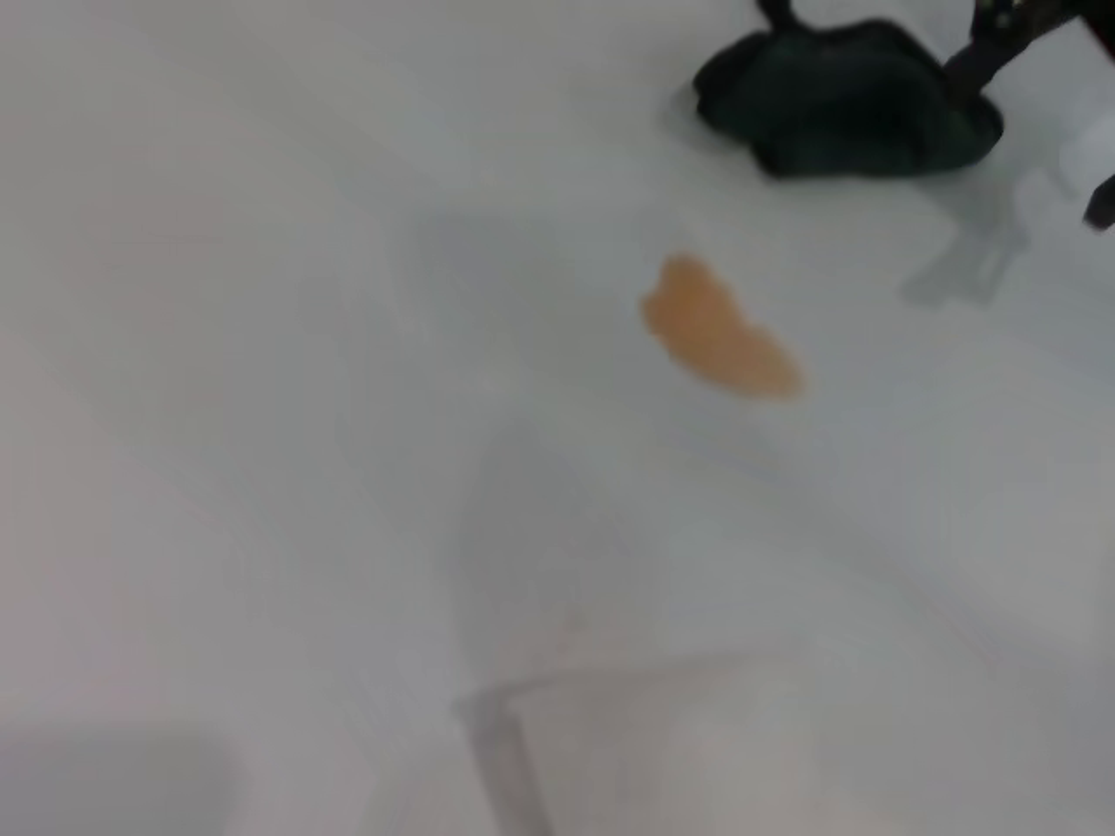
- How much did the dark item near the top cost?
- I can't tell its price from the photo.
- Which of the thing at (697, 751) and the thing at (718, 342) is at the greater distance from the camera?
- The thing at (718, 342).
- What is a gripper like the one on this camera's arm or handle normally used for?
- Grasping and moving objects
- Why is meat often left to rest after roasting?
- Resting helps the meat hold on to its juices when it is cut.
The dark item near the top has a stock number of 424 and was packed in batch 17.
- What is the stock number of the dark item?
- The dark item's stock number is 424.
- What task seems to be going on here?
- Handling items on a pale surface
